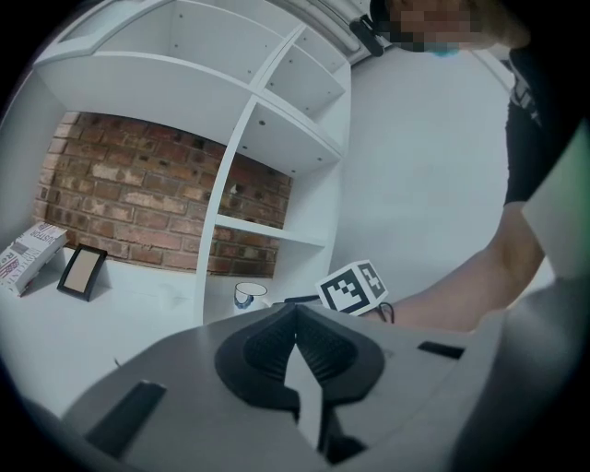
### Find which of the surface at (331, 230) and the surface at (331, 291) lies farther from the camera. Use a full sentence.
Given the surface at (331, 230) and the surface at (331, 291), the farther one from the lens is the surface at (331, 230).

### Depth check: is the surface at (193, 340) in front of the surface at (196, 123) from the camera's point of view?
Yes

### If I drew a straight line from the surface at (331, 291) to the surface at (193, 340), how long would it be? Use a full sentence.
As the crow flies, the surface at (331, 291) to the surface at (193, 340) is 17.0 centimetres.

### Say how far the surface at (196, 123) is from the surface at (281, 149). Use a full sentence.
The straight-line distance between the surface at (196, 123) and the surface at (281, 149) is 26.0 centimetres.

